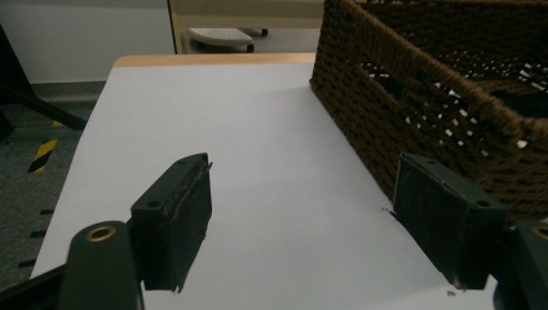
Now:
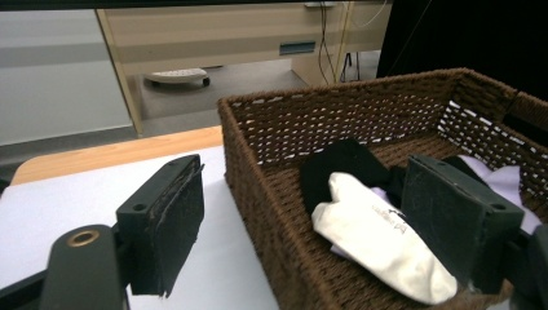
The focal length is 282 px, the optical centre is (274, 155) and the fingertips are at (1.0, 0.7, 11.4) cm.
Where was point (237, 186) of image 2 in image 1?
[328, 85]
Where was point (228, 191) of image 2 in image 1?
[312, 93]
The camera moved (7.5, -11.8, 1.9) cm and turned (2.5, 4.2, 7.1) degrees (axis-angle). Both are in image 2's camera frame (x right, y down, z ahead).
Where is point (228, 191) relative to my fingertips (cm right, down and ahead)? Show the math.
Same point in image 1: (312, 93)
Lens distortion: small
Without the rotation = (312, 93) rotated by (-2.5, -4.2, -7.1) degrees = (284, 103)
Shift in y = 103 - 191 = -88 px
Pixels from centre = 103 - 155 = -52 px
Depth = (focal length * move down - pixels from centre * move ahead) / shift = (282 * (-11.8) - (-52) * 1.9) / (-88) = (-3327.6 - (-98.8)) / (-88) = -3228.8 / (-88) = 36.7 cm
Right of the camera = (x - centre x) * depth / focal length = (228 - 274) * 36.7 / 282 = -6.0 cm
Down from the camera = (y - centre y) * depth / focal length = (191 - 155) * 36.7 / 282 = 4.7 cm
From the fingertips = (right, down, depth) - fingertips = (-6.0, 4.7, 36.7) - (1.0, 0.7, 11.4) = (-7.0, 4.0, 25.3) cm
Between the fingers? no
